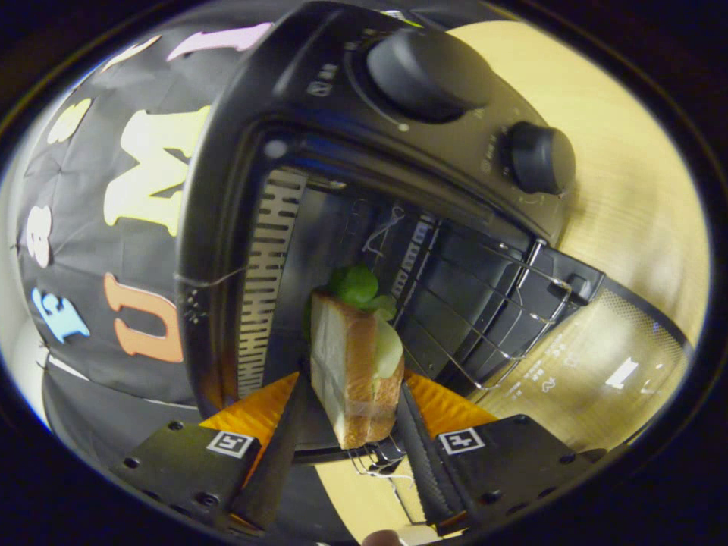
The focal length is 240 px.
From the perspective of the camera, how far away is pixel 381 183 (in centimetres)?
6.8

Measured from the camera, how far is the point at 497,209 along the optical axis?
85 millimetres

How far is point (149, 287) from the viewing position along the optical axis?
0.44 meters

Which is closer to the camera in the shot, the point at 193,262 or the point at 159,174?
the point at 193,262

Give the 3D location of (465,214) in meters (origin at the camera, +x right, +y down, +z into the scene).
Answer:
(0.039, -0.026, 0.085)

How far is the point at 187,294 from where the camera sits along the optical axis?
6.2cm

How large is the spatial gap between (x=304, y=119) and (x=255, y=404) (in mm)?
126

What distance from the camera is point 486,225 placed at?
93mm

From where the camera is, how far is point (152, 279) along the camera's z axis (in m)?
0.44

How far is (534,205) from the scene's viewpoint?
8.7 cm

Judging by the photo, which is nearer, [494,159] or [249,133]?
[249,133]

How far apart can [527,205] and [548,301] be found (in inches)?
2.40

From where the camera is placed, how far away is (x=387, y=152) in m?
0.06

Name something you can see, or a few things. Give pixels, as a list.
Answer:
- light wooden table [639,174]
- black toaster oven [283,83]
- wire rack [503,317]

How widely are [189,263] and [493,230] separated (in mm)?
116

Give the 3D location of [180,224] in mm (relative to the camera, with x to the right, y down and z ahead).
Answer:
(-51, -16, 52)

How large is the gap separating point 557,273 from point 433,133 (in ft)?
0.34

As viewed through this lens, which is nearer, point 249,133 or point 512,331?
point 249,133
